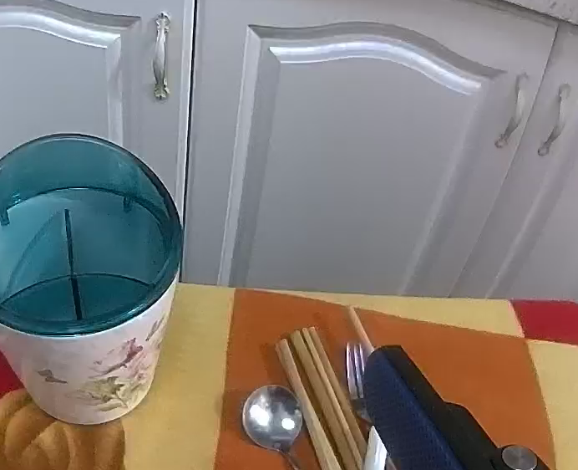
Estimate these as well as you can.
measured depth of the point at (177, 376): 33.8 cm
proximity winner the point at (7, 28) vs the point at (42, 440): the point at (42, 440)
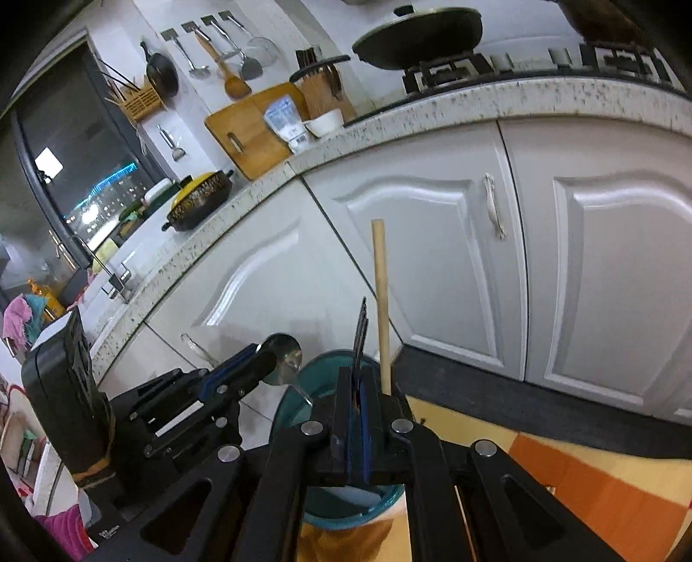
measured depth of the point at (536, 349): 49.5 cm
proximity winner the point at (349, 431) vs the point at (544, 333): the point at (349, 431)
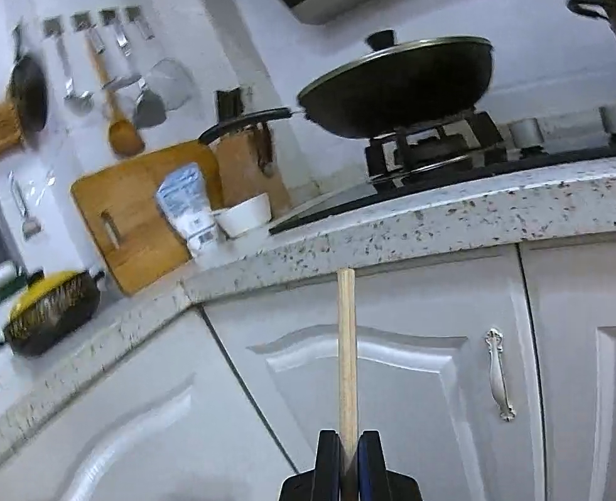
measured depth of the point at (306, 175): 102.9 cm
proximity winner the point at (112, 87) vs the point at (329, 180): the point at (112, 87)
